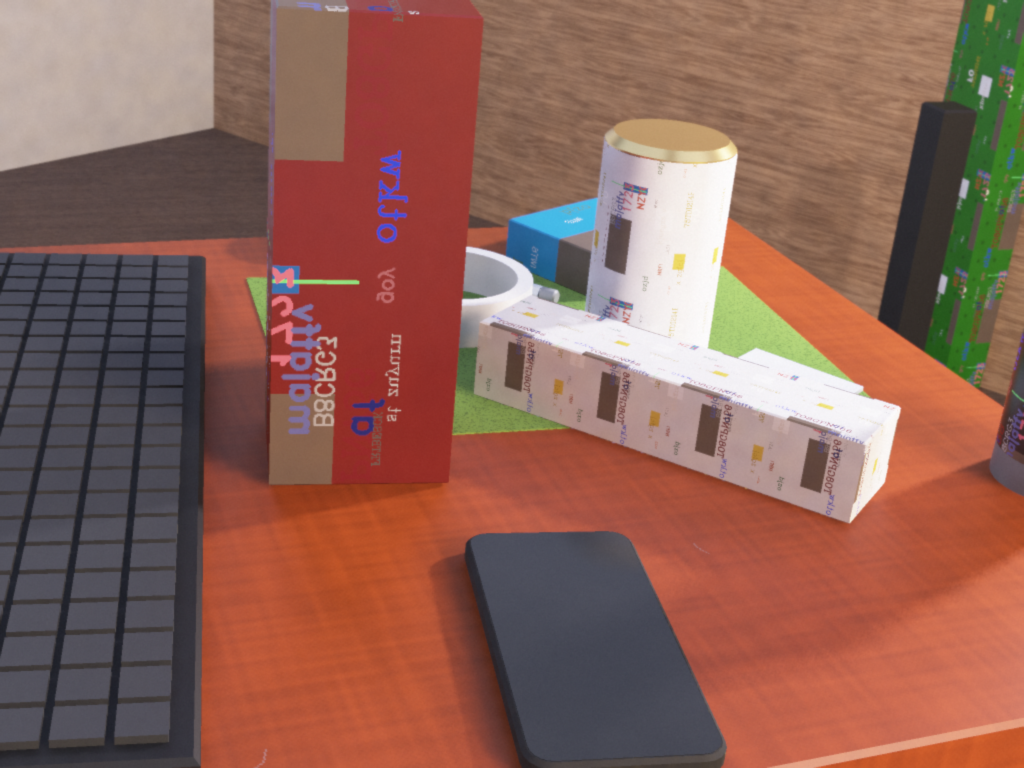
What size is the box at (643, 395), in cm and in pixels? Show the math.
Physical span ≈ 19.9 cm
Endpoints: (478, 345), (886, 468)
Span in pixels = √((886 − 478)² + (468 − 345)²) = 426 px
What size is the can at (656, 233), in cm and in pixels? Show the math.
Physical span ≈ 10.7 cm
Endpoints: (642, 328), (674, 120)
Span in pixels = √((674 − 642)² + (328 − 120)²) = 210 px
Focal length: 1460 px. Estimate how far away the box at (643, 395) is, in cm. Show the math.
Distance = focal length × physical span / span in pixels = 1460 × 19.9 / 426 = 68.2 cm
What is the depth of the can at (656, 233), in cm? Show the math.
Distance = focal length × physical span / span in pixels = 1460 × 10.7 / 210 = 74.4 cm
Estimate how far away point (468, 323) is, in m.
0.762
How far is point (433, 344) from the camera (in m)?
0.603
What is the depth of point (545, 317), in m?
0.710
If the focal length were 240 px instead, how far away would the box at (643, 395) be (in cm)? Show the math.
Distance = focal length × physical span / span in pixels = 240 × 19.9 / 426 = 11.2 cm
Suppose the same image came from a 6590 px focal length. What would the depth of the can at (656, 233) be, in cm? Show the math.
Distance = focal length × physical span / span in pixels = 6590 × 10.7 / 210 = 335.8 cm
